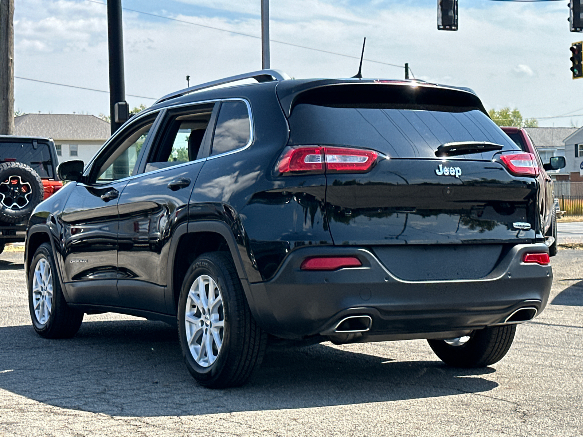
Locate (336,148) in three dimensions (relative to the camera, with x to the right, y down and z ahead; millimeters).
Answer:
(252, -390, 4883)

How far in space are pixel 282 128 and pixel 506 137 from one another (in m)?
1.47

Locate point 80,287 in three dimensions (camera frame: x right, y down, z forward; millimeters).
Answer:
(-1670, 543, 6941)

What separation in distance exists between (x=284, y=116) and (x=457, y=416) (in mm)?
1946

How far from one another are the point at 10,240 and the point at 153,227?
954cm

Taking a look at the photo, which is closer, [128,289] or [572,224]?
[128,289]

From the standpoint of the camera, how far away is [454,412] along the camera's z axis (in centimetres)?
476

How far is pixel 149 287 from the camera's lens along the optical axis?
6043 millimetres

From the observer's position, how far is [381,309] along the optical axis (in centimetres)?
480

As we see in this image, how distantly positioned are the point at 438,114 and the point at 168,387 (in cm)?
237

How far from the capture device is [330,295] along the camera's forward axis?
15.5 feet

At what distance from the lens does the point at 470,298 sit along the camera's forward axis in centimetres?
502

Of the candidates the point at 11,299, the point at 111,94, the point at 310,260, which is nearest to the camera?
the point at 310,260

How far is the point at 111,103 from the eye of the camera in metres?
15.8

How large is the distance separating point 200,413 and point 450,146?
211 centimetres

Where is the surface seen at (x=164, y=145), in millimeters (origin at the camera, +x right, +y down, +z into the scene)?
(-909, -520, 6285)

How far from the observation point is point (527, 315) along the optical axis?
5.34 meters

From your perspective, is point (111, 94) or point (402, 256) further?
point (111, 94)

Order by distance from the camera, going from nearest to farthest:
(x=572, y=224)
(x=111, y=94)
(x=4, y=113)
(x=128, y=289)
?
(x=128, y=289) < (x=111, y=94) < (x=4, y=113) < (x=572, y=224)

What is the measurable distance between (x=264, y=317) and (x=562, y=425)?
1678 millimetres

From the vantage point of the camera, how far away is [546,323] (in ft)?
27.6

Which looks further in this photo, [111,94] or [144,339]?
[111,94]

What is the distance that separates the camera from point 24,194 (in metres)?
14.1
